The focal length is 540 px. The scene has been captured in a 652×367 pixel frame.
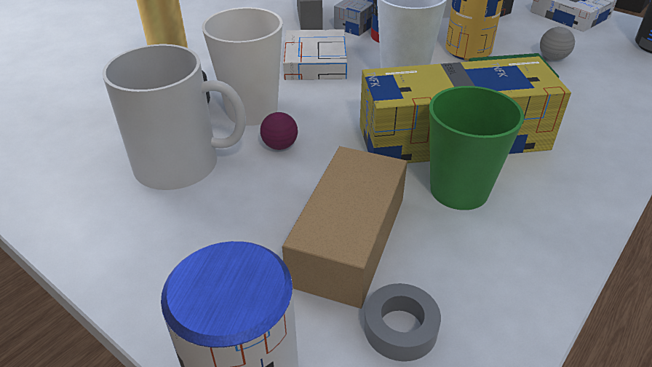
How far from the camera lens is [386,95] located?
0.523 meters

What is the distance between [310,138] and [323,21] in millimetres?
296

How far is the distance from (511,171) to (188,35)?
49.6 centimetres

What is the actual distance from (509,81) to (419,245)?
0.199 metres

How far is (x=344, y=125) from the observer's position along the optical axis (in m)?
0.610

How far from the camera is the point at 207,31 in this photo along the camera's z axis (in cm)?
56.8

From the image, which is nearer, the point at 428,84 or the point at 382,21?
the point at 428,84

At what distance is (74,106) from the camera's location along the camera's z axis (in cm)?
64.2

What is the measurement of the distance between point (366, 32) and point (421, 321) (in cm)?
49.8

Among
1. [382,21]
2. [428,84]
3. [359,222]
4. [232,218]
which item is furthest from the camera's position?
[382,21]

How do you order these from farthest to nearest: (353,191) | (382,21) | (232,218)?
(382,21) → (232,218) → (353,191)

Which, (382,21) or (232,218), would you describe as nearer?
(232,218)

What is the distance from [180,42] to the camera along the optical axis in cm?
58.2

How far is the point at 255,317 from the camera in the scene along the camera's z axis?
288 mm

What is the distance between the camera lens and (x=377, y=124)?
0.519 meters

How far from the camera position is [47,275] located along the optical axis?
0.450 m

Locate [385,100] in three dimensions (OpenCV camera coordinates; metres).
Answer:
(0.057, -0.080, 0.517)

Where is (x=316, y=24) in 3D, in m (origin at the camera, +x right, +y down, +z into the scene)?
(-0.014, -0.231, 0.784)

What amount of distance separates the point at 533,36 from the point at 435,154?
1.309 ft

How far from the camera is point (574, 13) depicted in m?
0.781

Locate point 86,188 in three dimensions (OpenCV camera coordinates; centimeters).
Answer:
(-23.6, 0.5, 53.2)

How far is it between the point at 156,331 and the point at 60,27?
58.9 centimetres
